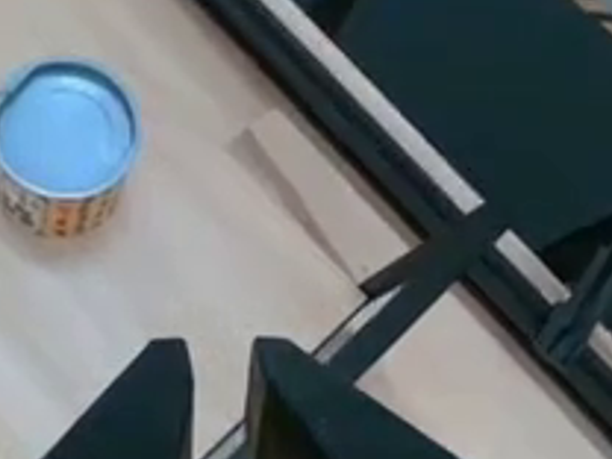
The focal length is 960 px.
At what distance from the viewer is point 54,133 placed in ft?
1.28

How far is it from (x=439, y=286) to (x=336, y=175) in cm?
21.0

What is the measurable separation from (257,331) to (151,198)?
0.08 meters

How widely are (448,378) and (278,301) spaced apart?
112 mm

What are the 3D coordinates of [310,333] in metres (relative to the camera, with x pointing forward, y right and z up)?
(0.459, 0.000, -0.049)

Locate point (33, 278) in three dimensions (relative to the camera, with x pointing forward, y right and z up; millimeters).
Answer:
(427, -126, -23)

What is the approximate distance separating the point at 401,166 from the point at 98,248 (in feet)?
0.60

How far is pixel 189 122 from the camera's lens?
20.40 inches

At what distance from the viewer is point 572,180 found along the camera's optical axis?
155.9cm

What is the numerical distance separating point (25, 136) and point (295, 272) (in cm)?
14.9

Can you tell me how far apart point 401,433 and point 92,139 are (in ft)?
1.09

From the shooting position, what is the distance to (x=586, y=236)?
0.58 m

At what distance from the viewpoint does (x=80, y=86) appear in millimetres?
401

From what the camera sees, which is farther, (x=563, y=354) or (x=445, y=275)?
(x=563, y=354)

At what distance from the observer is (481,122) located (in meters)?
1.53

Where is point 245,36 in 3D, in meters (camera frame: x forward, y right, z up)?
(0.535, -0.035, 0.108)

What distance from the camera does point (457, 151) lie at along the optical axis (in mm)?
1507

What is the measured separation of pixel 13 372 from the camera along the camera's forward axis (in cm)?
41.2

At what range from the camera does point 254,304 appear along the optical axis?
0.46 meters
